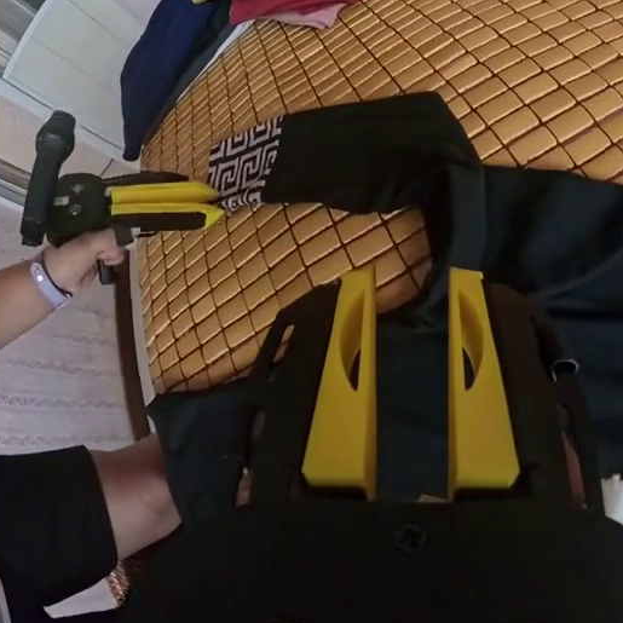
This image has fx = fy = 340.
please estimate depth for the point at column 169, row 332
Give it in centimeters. 39.7 centimeters
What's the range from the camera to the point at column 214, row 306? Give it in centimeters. 35.6 centimeters
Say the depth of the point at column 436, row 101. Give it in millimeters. 248 millimeters
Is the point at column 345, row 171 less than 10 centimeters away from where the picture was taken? No
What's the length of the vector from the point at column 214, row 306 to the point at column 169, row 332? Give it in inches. 3.3 inches
